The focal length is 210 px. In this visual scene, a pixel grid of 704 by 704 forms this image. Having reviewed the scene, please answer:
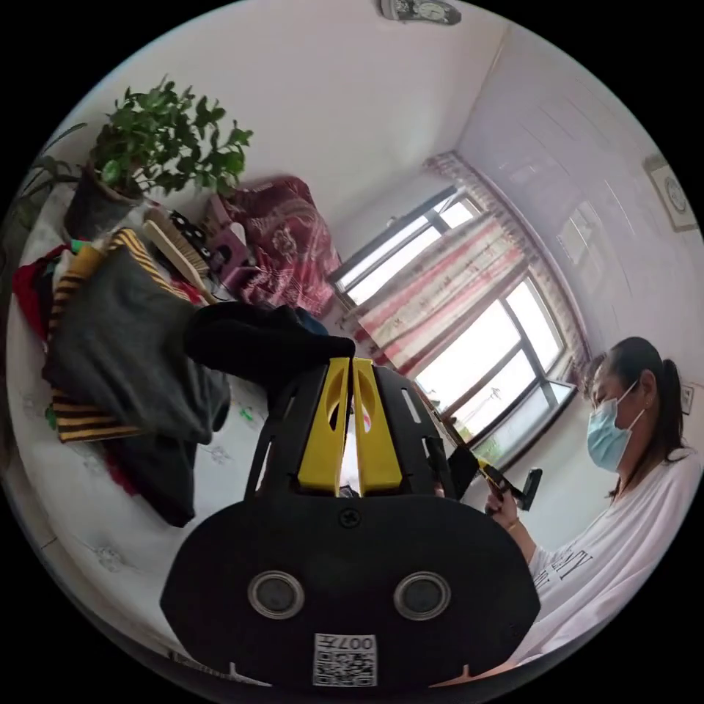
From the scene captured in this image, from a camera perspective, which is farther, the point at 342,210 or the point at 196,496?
the point at 342,210

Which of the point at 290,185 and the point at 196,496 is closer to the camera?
the point at 196,496

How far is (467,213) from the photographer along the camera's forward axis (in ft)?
6.283

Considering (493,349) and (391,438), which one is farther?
(493,349)

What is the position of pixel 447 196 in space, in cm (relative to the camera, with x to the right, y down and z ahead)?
(82.6, -141.8, 137.6)

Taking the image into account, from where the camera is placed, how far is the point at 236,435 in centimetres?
37.6

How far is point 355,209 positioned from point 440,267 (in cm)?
99.2

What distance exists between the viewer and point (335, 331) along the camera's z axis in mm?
1913

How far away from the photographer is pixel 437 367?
2.071 meters

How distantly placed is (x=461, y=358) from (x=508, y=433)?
107.0cm

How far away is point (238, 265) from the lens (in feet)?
2.369

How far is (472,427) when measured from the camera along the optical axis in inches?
82.28

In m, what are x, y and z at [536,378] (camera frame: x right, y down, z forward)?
(2.213, 0.246, 1.913)

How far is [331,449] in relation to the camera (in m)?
0.071

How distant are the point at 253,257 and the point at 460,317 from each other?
1.755 metres

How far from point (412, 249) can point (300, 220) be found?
58.98 inches

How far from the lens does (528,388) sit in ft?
6.308

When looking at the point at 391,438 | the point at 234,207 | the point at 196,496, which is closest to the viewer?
the point at 391,438

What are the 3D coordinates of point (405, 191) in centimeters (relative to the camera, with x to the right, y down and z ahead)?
(53.8, -174.0, 170.8)

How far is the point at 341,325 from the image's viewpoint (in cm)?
192.8

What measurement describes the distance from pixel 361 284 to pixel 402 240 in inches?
26.60

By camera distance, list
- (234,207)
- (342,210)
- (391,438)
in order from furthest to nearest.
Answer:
(342,210), (234,207), (391,438)

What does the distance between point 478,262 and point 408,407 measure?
2232mm
